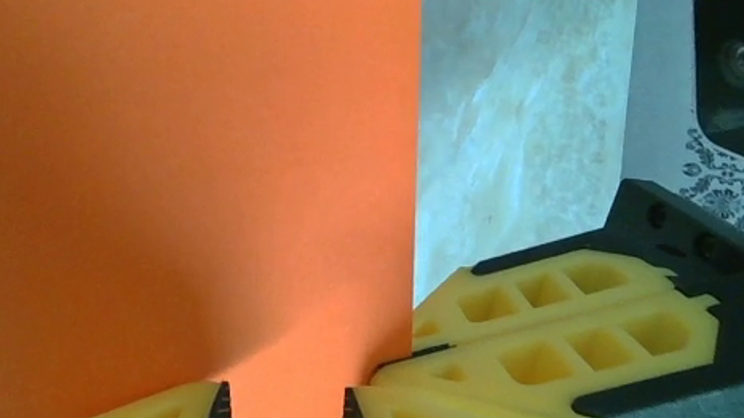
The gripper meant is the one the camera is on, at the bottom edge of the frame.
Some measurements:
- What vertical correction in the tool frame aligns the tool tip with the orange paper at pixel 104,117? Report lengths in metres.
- Around 0.046 m up, I think.
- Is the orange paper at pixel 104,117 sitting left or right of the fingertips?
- Easy: left.
